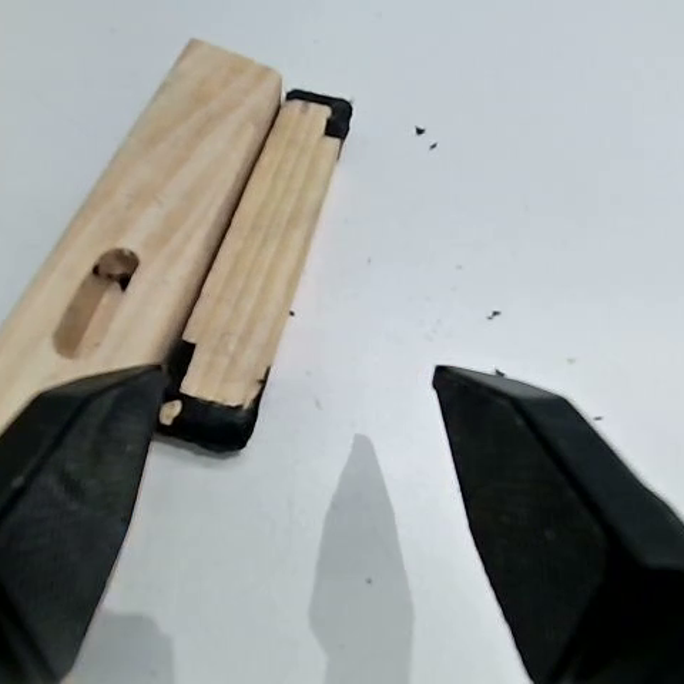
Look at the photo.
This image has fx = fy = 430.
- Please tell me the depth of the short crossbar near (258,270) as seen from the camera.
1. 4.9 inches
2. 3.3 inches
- 1. 4.9 inches
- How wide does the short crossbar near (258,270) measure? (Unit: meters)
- 0.025 meters.
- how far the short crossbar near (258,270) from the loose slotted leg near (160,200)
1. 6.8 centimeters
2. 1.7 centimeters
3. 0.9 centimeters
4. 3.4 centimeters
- 4. 3.4 centimeters
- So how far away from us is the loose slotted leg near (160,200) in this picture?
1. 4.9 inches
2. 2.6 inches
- 1. 4.9 inches
